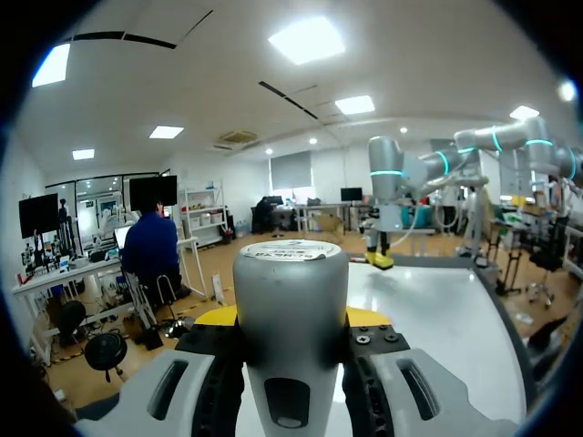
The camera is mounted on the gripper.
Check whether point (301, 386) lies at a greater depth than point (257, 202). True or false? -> false
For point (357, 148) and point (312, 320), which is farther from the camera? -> point (357, 148)
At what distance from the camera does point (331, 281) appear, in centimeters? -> around 7.4 cm
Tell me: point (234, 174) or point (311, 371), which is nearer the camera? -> point (311, 371)
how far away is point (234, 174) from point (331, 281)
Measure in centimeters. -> around 572.5 cm
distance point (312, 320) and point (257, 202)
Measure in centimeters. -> around 605.5 cm
